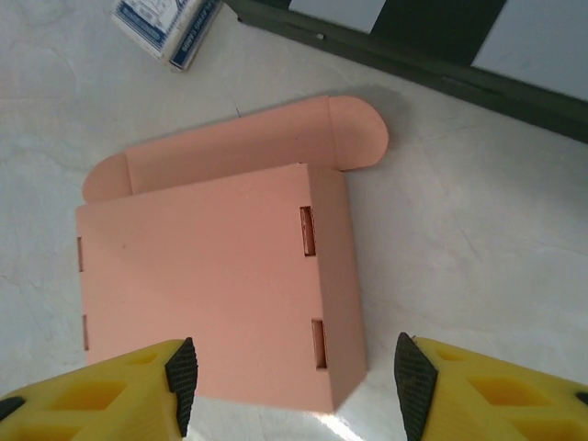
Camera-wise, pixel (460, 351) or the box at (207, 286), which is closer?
It looks like pixel (460, 351) is nearer.
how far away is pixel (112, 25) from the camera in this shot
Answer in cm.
About 26.2 centimetres.
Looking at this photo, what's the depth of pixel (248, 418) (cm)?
Maybe 20.7 centimetres.
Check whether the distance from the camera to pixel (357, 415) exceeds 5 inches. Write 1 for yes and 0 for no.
1
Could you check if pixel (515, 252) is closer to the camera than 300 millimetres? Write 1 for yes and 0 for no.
1
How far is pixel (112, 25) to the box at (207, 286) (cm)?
About 21.8 centimetres apart.
